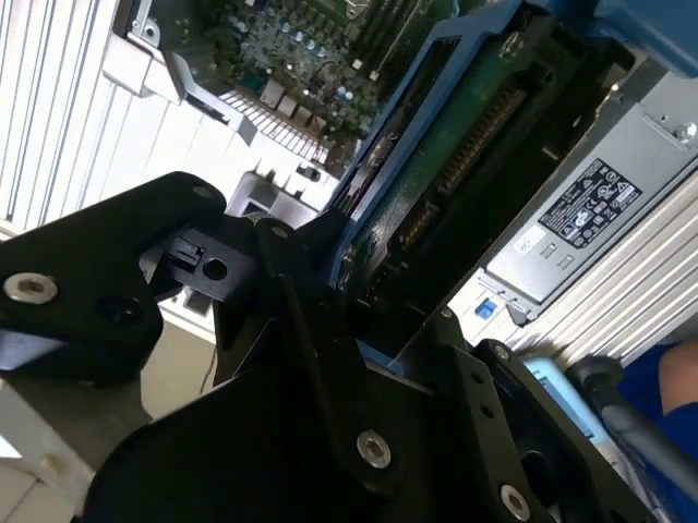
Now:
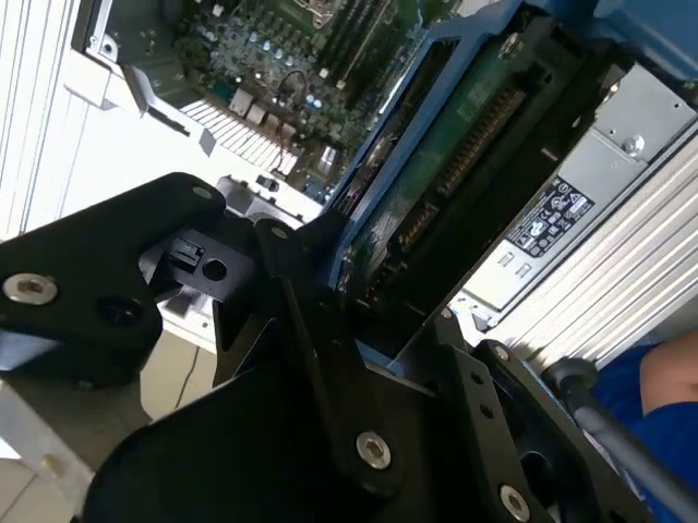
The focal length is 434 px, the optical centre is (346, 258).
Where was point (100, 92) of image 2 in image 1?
[140, 79]
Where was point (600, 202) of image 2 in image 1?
[648, 191]
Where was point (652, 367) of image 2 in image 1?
[671, 367]
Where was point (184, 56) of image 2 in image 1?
[214, 47]
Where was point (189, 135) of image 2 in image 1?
[227, 124]
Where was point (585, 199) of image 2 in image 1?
[632, 188]
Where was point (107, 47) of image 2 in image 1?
[149, 31]
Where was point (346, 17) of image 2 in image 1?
[380, 7]
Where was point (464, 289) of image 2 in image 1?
[504, 281]
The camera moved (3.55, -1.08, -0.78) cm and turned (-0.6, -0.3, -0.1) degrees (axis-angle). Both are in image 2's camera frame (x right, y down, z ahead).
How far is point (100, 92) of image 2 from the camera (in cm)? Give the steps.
In image 1: (140, 79)
Lens distortion: small
With the camera's turn undone = (140, 79) rotated by (0.6, 0.3, 0.1) degrees = (142, 74)
Shift in x = 142 − 100 = 42 px
Pixels from centre = 142 − 346 = -204 px
Depth = (focal length × move right − pixels from centre × move ahead) / shift = (434 × 3.55 − (-204) × (-0.78)) / 42 = (1540.7 − 159.12) / 42 = 1381.58 / 42 = 32.9 cm
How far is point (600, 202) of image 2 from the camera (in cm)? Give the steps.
In image 1: (648, 191)
Lens distortion: small
With the camera's turn undone = (648, 191) rotated by (0.6, 0.3, 0.1) degrees = (652, 187)
Shift in x = 652 − 600 = 52 px
Pixels from centre = 652 − 346 = 306 px
Depth = (focal length × move right − pixels from centre × move ahead) / shift = (434 × 3.55 − 306 × (-0.78)) / 52 = (1540.7 − (-238.68)) / 52 = 1779.38 / 52 = 34.2 cm
